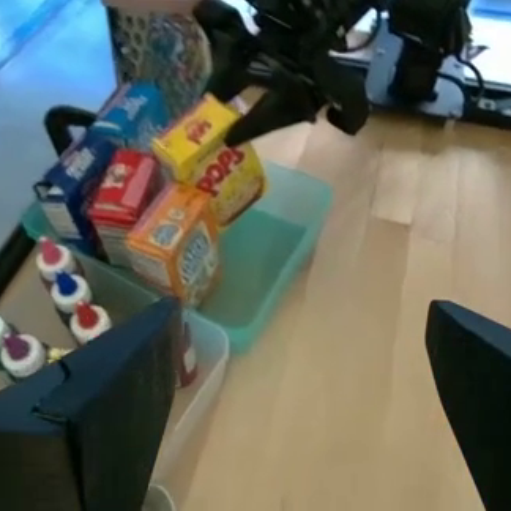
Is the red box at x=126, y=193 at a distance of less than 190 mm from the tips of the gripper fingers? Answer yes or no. no
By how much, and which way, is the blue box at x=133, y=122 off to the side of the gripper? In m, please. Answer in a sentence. Measured sideways from the fingers, the position of the blue box at x=133, y=122 is 0.126 m left.
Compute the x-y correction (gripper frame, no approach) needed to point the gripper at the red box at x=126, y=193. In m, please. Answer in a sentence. In the gripper's own frame, pointing the fingers straight at the red box at x=126, y=193 calls for a shift of 0.117 m left and 0.057 m down.
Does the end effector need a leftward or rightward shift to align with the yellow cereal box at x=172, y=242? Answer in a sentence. To reach the yellow cereal box at x=172, y=242, the hand has to go left.
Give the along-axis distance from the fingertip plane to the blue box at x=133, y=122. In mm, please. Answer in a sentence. The fingertips would draw even with the blue box at x=133, y=122 after a forward move of 387 mm.
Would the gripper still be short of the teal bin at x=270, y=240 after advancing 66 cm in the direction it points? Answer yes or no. no
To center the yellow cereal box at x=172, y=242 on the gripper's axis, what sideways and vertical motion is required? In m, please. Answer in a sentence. The alignment correction needed for the yellow cereal box at x=172, y=242 in the gripper frame is 0.075 m left and 0.086 m down.
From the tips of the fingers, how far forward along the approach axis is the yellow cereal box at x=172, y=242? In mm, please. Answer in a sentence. The gripper's remaining advance to be level with the yellow cereal box at x=172, y=242 is 270 mm.
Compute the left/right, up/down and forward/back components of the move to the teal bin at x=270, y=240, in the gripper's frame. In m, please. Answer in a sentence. Using the gripper's own axes, the move from the fingertips to the teal bin at x=270, y=240 is 0.004 m right, 0.139 m down and 0.413 m forward.
